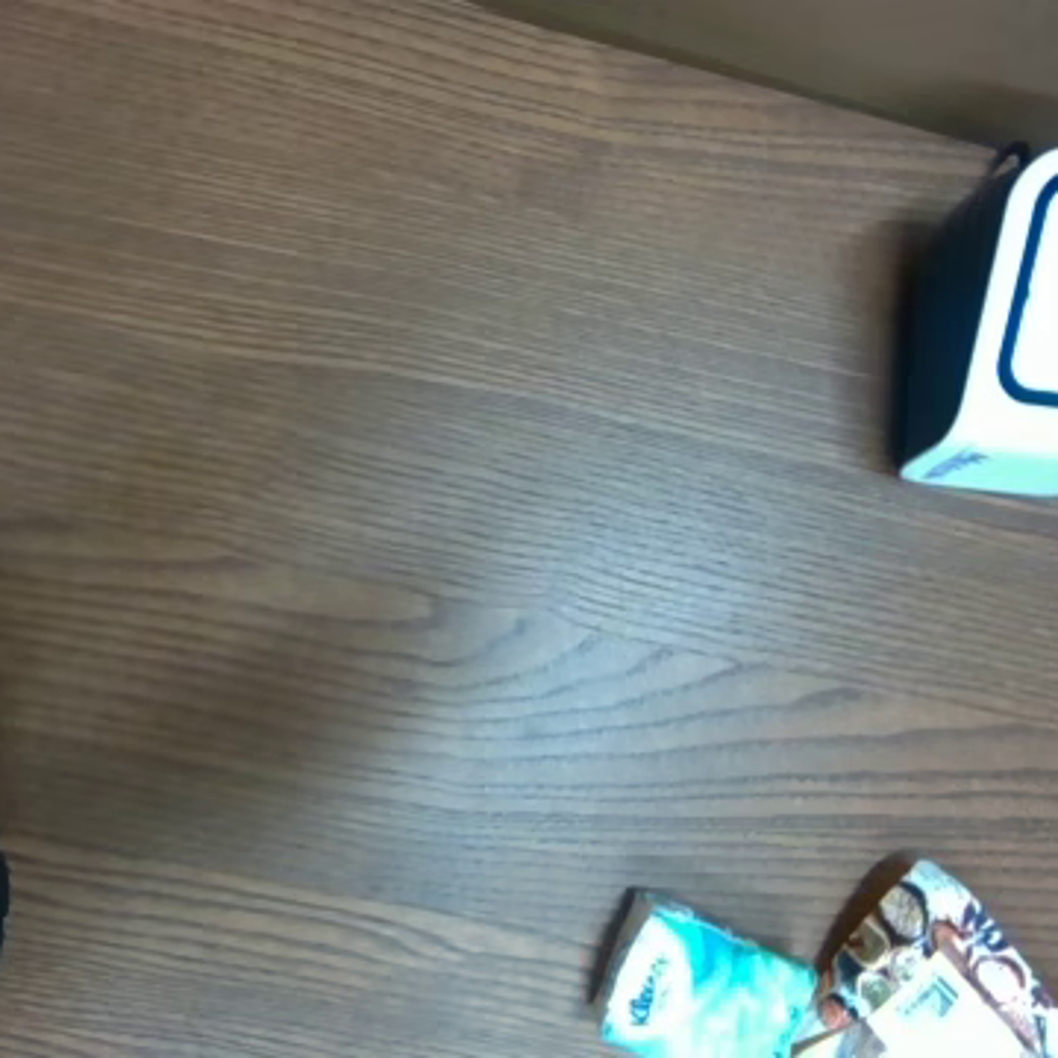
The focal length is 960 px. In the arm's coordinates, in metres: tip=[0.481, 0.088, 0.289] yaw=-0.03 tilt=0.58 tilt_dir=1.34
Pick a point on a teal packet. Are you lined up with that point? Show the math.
Teal packet: at (703, 997)
Spot straight below the gripper: (391, 692)
Gap right in the image ≈ 0.119 m
Gap up in the image ≈ -0.112 m
Image right, in the arm's axes = (cos(yaw), sin(yaw)) = (cos(-0.03), sin(-0.03)) = (1.000, -0.030)
Image up, in the arm's axes = (-sin(yaw), cos(yaw)) = (0.030, 1.000)
Move = gap right × image right + gap up × image up = 0.119 × (1.000, -0.030) + (-0.112) × (0.030, 1.000) = (0.116, -0.116) m
New position = tip + move = (0.481, 0.088) + (0.116, -0.116) = (0.597, -0.028) m
Length of the move = √(0.116² + (-0.116)²) = 0.164 m
Lined up (within 0.02 m)? 0.164 ≥ 0.02, so no
